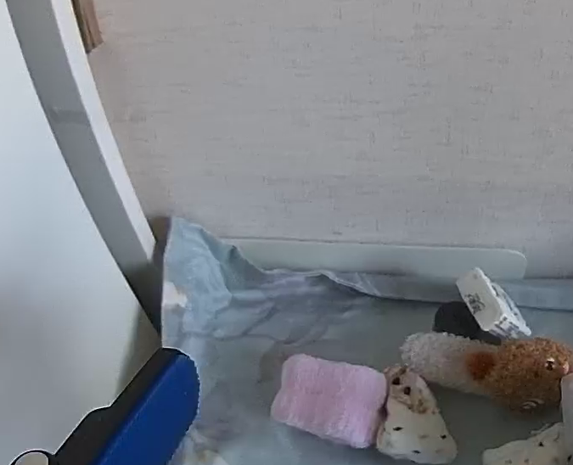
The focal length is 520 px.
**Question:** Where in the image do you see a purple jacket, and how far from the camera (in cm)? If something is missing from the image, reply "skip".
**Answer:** skip

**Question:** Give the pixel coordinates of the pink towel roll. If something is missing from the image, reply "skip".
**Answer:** (330, 399)

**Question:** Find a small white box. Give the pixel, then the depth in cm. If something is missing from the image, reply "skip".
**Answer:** (491, 304), 35.1 cm

